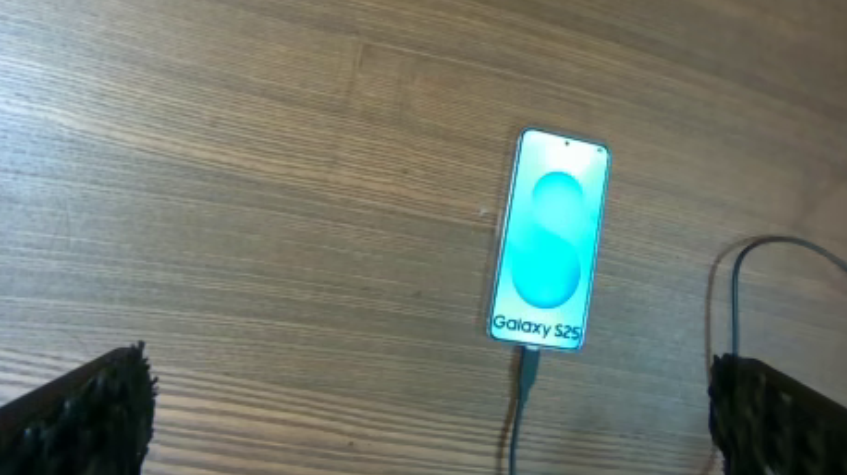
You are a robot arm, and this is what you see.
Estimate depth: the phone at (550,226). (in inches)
Approximately 16.3 in
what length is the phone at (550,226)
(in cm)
Approximately 14.5 cm
